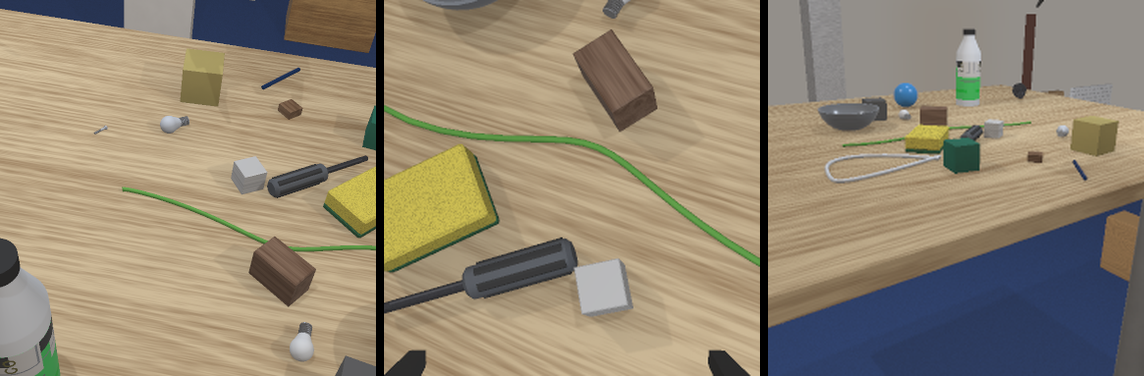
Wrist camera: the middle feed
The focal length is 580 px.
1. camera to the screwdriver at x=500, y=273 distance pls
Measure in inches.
14.6 in.
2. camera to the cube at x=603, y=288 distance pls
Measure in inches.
13.7 in.
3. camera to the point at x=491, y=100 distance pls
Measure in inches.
17.1 in.
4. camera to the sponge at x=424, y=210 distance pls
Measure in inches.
15.4 in.
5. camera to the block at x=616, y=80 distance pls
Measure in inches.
14.7 in.
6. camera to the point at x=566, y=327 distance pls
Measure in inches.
14.7 in.
